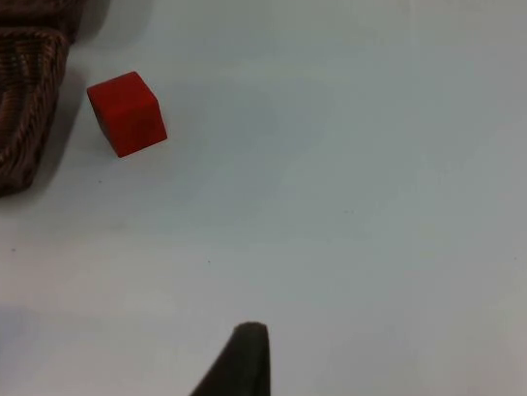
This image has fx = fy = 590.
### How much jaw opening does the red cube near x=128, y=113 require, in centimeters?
approximately 5.8 centimeters

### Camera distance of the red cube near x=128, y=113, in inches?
approximately 20.3 inches

